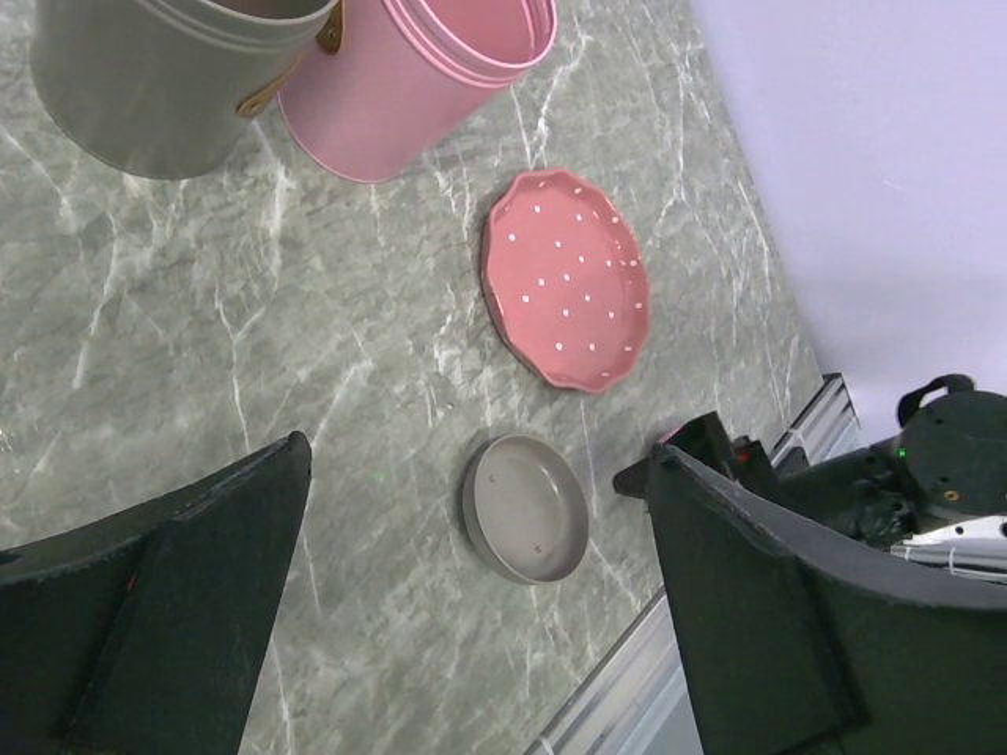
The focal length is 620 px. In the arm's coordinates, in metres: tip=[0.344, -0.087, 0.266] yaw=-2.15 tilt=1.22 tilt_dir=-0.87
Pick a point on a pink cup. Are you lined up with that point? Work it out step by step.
Pink cup: pixel (417, 63)
Going straight down, the gripper lands at: (213, 493)
Offset right in the image ≈ 0.042 m
Offset up in the image ≈ 0.217 m
Image right, in the arm's axes = (cos(yaw), sin(yaw)) = (cos(-2.15), sin(-2.15)) = (-0.547, -0.837)
Image up, in the arm's axes = (-sin(yaw), cos(yaw)) = (0.837, -0.547)
Move = offset right * image right + offset up * image up = 0.042 * (-0.547, -0.837) + 0.217 * (0.837, -0.547) = (0.159, -0.154) m
Goal = tip + move = (0.344, -0.087) + (0.159, -0.154) = (0.503, -0.241) m
Distance to move = sqrt(0.159^2 + (-0.154)^2) = 0.221 m
Lined up (within 0.02 m)? 0.221 >= 0.02, so no
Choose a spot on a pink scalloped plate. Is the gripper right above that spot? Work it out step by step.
Pink scalloped plate: pixel (564, 276)
Going straight down, the gripper lands at: (213, 493)
Offset right in the image ≈ 0.263 m
Offset up in the image ≈ 0.199 m
Image right, in the arm's axes = (cos(yaw), sin(yaw)) = (cos(-2.15), sin(-2.15)) = (-0.547, -0.837)
Image up, in the arm's axes = (-sin(yaw), cos(yaw)) = (0.837, -0.547)
Move = offset right * image right + offset up * image up = 0.263 * (-0.547, -0.837) + 0.199 * (0.837, -0.547) = (0.023, -0.329) m
Goal = tip + move = (0.344, -0.087) + (0.023, -0.329) = (0.367, -0.416) m
Distance to move = sqrt(0.023^2 + (-0.329)^2) = 0.330 m
Lined up (within 0.02 m)? 0.330 >= 0.02, so no
